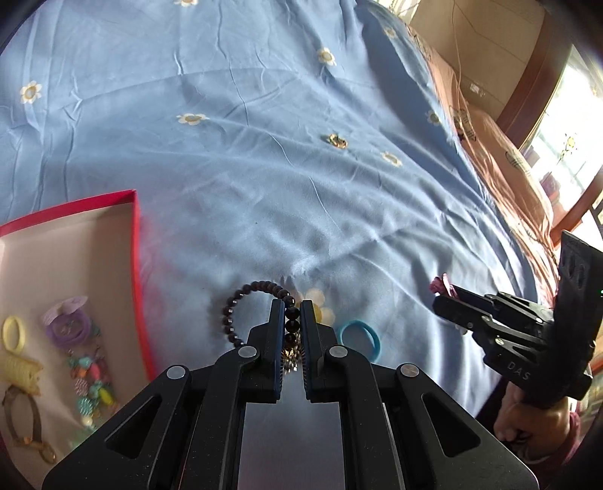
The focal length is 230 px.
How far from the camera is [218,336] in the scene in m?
0.151

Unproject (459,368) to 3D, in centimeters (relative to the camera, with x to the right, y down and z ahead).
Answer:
(16.5, 11.8, 15.9)

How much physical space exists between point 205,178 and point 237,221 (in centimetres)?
6.1

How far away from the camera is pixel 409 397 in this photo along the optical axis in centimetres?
5.2

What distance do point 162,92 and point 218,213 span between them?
27.2 cm

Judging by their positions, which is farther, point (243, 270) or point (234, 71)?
point (234, 71)

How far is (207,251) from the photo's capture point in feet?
0.615

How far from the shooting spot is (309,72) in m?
0.387

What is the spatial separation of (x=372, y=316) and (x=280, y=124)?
0.980 ft

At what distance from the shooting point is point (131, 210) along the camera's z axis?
0.182 metres

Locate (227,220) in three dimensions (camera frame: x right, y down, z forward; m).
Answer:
(-0.058, -0.025, 0.209)

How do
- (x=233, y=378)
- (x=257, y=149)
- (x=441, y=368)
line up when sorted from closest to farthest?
1. (x=233, y=378)
2. (x=441, y=368)
3. (x=257, y=149)

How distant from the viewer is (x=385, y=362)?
6.26 inches

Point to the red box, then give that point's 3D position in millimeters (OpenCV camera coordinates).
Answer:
(133, 264), at (-110, 12, 136)

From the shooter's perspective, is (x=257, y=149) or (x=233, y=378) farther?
(x=257, y=149)

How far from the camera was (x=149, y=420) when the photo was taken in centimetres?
4.6

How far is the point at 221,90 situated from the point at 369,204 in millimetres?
304

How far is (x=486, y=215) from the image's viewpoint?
43.5 cm

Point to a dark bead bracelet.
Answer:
[241, 302]
